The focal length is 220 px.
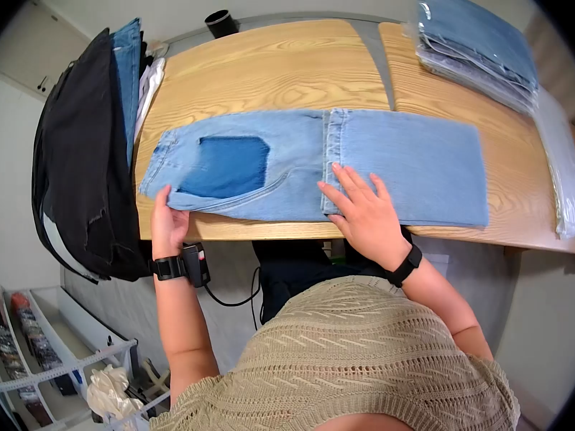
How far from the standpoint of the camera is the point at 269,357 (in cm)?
19.5

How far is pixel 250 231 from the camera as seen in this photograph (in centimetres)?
38.3

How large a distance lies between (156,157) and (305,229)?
12.84 inches

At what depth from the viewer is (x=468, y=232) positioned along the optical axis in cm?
29.8

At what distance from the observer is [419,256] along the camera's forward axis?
27.2 cm

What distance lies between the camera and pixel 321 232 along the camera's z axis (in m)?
0.360

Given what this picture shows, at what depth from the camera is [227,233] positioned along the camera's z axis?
390 mm

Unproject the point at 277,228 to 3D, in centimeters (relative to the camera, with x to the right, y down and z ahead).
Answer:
(-1.8, 2.1, 37.4)

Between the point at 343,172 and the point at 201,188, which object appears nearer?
the point at 343,172

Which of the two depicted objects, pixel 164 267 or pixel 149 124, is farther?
pixel 149 124

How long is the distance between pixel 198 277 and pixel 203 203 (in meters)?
0.118

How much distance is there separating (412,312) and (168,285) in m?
0.344

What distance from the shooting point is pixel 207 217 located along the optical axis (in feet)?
1.308

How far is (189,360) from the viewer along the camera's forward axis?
0.898 ft

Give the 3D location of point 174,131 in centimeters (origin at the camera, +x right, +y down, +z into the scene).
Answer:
(-23.8, -18.1, 40.3)

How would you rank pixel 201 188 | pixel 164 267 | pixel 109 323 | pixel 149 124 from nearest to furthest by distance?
pixel 164 267, pixel 201 188, pixel 149 124, pixel 109 323

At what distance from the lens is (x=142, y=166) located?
1.480 feet

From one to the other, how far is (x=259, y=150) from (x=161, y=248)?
0.238m

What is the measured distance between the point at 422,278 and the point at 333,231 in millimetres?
164

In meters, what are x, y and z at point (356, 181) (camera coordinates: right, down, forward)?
(0.105, -0.052, 0.322)

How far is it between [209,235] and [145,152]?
293 millimetres

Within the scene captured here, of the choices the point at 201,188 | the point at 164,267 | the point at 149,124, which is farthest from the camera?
the point at 149,124

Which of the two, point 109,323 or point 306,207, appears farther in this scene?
point 109,323
